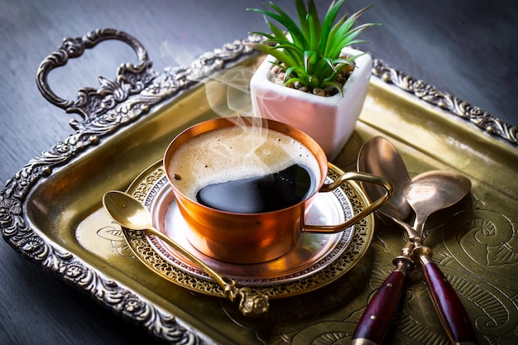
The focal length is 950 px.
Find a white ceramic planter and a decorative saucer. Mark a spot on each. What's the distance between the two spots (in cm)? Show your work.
White ceramic planter: at (314, 107), depth ~ 57.1 cm
Decorative saucer: at (257, 276), depth ~ 50.3 cm
Gap across the image ~ 10.0 cm
Depth gap = 57.1 - 50.3 = 6.8 cm
Distance = sqrt(gap across the image**2 + depth gap**2) = sqrt(10.0**2 + 6.8**2) = 12.1 cm
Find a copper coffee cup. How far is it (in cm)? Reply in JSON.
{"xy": [266, 224], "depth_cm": 49.1}
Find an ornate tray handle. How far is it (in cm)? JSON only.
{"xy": [108, 88], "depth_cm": 62.2}
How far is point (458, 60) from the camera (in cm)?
74.1
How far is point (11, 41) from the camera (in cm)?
73.7
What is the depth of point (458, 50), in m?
0.754
